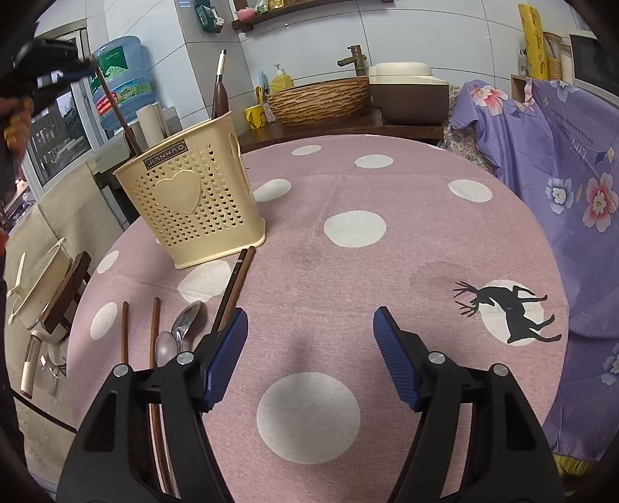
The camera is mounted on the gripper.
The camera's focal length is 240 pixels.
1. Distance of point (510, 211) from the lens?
22.6 centimeters.
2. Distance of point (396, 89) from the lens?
47.7 centimeters.
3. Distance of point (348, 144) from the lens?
49.6 centimeters.
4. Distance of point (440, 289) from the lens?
18.0 centimeters.
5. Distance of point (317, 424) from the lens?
12.4 centimeters.
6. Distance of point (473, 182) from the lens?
28.9 centimeters.
